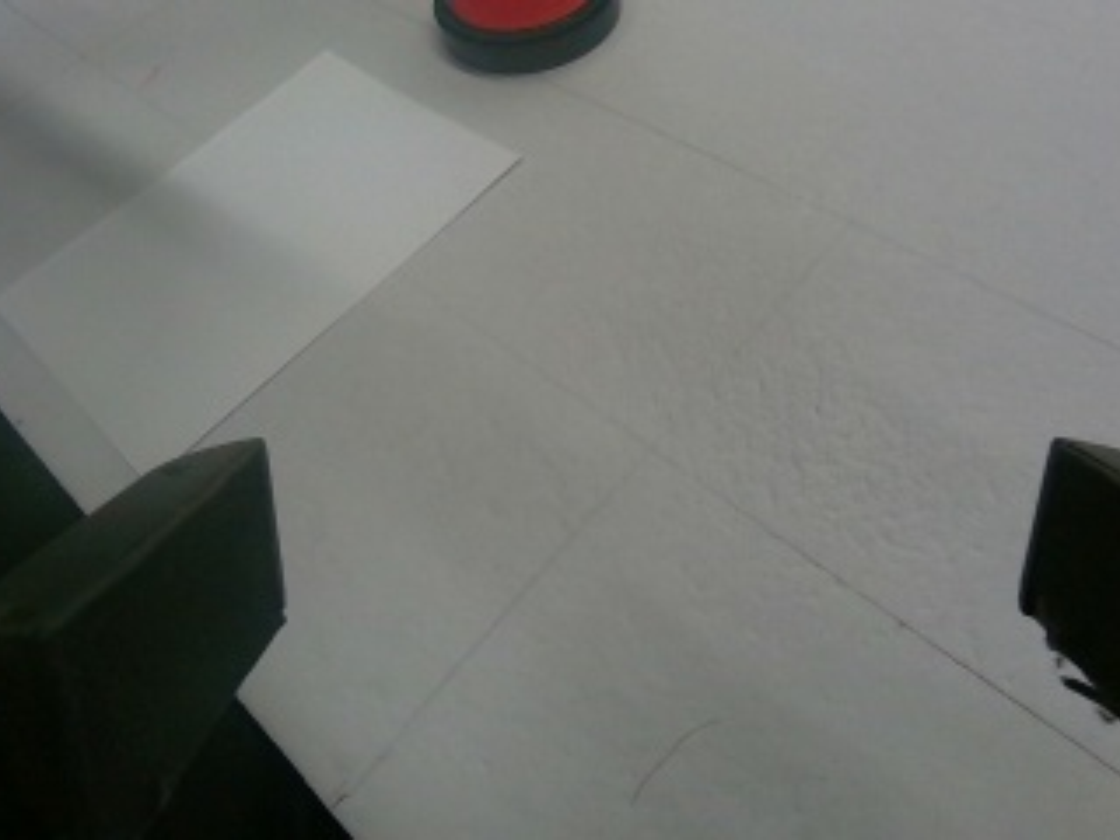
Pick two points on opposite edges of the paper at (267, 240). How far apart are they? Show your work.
True size ≈ 14.6 cm
Edges: (67, 390), (435, 116)
Size in the image = sqrt((435 - 67)^2 + (390 - 116)^2) = 459 px
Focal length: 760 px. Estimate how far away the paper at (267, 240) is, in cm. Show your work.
Depth = focal length * true size / size in the image = 760 * 14.6 / 459 = 24.2 cm
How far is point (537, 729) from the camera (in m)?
0.162
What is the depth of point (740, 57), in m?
0.259
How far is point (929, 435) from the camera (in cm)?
18.3
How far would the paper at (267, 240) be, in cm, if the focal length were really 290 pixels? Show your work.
Depth = focal length * true size / size in the image = 290 * 14.6 / 459 = 9.2 cm
